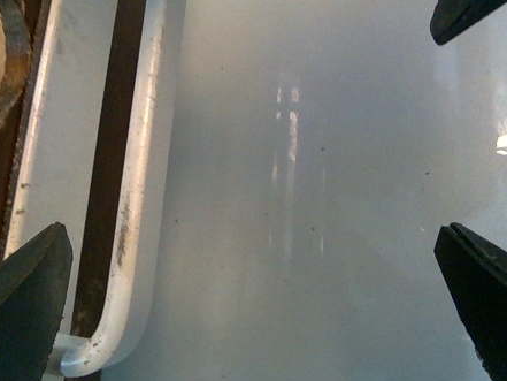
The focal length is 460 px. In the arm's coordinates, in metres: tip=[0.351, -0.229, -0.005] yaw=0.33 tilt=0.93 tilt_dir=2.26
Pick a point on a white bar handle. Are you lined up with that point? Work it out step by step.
White bar handle: pixel (138, 150)
Spot straight below the gripper: (354, 275)
Gap right in the picture ≈ -0.026 m
Gap up in the picture ≈ 0.022 m
Picture right, in the arm's axes = (cos(yaw), sin(yaw)) = (cos(0.33), sin(0.33)) = (0.946, 0.324)
Picture up, in the arm's axes = (-sin(yaw), cos(yaw)) = (-0.324, 0.946)
Move = gap right × picture right + gap up × picture up = -0.026 × (0.946, 0.324) + 0.022 × (-0.324, 0.946) = (-0.032, 0.012) m
Target = tip + move = (0.351, -0.229) + (-0.032, 0.012) = (0.319, -0.217) m
Length of the move = √((-0.032)² + 0.012²) = 0.034 m
Lined up (within 0.02 m)? 0.034 ≥ 0.02, so no
